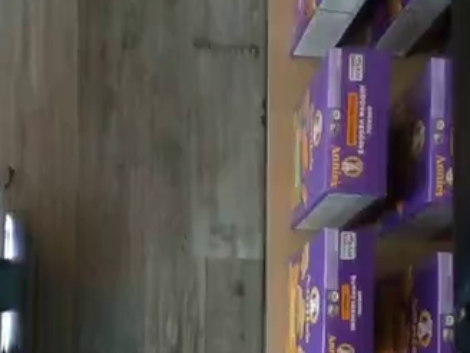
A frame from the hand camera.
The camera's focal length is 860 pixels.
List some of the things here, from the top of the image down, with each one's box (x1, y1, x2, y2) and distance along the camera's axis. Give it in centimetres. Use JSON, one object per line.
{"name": "purple snack box", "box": [292, 49, 391, 230], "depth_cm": 79.8}
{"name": "purple snack box", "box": [381, 57, 453, 232], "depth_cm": 82.7}

